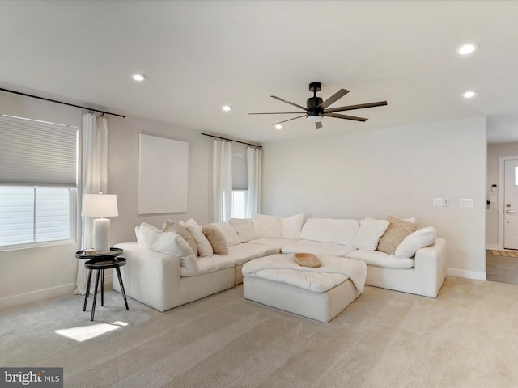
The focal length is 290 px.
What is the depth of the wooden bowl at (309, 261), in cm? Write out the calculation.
Edges: (294, 258), (321, 262)
Physical size: about 32.4 cm
Size in the image = sqrt((321 - 294)^2 + (262 - 258)^2) = 27 px
Depth = focal length * physical size / size in the image = 290 * 32.4 / 27 = 348.0 cm
